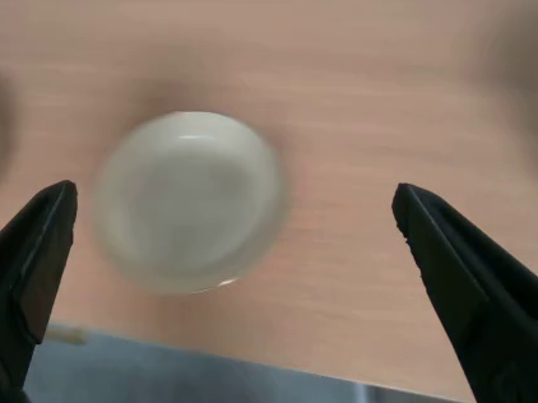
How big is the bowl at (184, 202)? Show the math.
Physical span ≈ 15.2 cm
Opposite edges: (94, 202), (284, 202)
Span in pixels = 284 - 94 = 190 px
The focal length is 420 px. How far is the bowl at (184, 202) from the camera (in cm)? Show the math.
Depth = focal length * physical span / span in pixels = 420 * 15.2 / 190 = 33.6 cm
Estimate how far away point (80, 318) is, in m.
0.334
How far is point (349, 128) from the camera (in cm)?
35.2
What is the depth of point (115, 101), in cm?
40.7
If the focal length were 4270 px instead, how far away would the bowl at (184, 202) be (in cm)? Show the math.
Depth = focal length * physical span / span in pixels = 4270 * 15.2 / 190 = 341.6 cm
